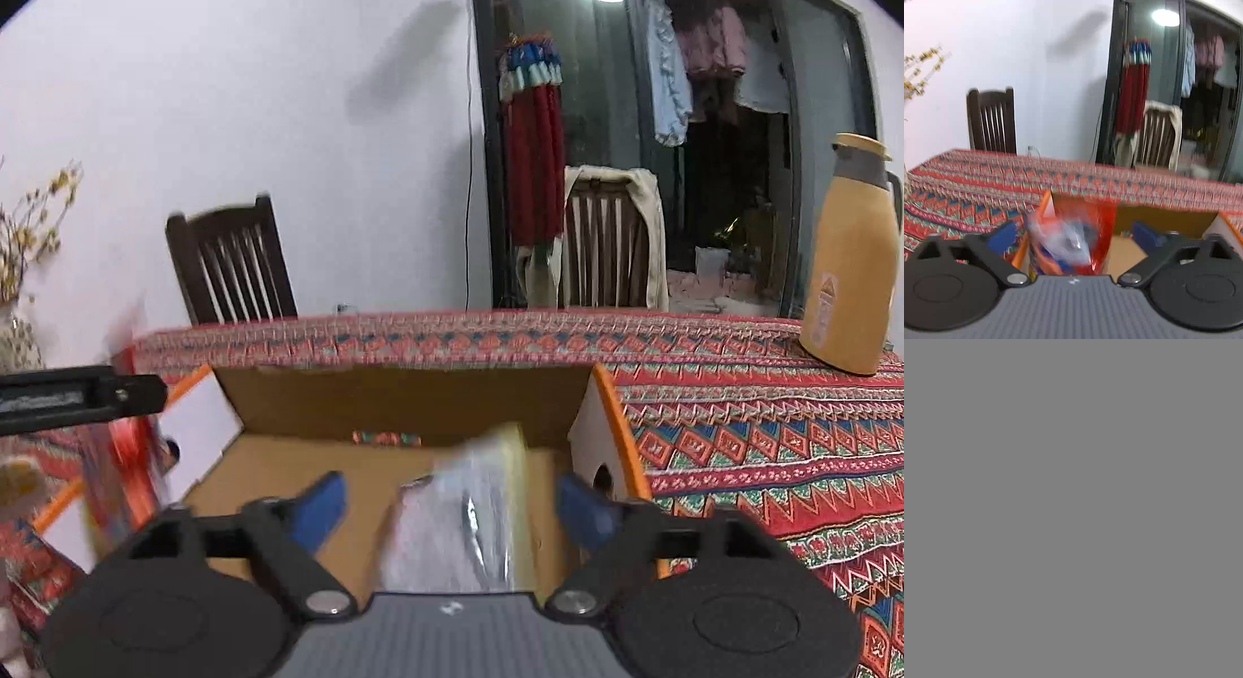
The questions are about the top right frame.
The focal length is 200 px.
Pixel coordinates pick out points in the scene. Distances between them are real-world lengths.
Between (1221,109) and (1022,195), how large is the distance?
4102 mm

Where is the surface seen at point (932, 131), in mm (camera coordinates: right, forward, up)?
(-488, 540, 136)

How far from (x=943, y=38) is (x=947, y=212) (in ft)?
1.94

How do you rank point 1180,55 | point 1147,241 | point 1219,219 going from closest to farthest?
point 1147,241 → point 1219,219 → point 1180,55

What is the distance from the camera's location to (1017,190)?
441mm

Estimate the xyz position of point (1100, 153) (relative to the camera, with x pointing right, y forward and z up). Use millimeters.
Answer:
(263, 1910, 161)

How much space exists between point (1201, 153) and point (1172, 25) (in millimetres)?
2594

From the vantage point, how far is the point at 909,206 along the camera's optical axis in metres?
0.31

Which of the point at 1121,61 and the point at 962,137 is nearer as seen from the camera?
the point at 962,137

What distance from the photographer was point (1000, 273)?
0.06 meters

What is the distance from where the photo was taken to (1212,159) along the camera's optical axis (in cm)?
303.9

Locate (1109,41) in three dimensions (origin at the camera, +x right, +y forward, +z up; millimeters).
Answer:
(340, 1538, 1216)

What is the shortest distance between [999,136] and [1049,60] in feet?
3.50

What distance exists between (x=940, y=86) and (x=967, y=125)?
24.4 cm

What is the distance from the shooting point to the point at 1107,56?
5.248 ft

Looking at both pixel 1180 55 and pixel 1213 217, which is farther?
pixel 1180 55

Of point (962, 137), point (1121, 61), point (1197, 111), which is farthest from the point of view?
point (1197, 111)

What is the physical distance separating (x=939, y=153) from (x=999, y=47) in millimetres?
645

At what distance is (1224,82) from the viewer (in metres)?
2.06

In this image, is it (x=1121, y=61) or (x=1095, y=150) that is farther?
(x=1095, y=150)

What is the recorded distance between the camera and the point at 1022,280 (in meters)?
0.06

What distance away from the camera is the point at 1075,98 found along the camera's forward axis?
1.76 metres

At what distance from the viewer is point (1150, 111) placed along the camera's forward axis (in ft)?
4.79
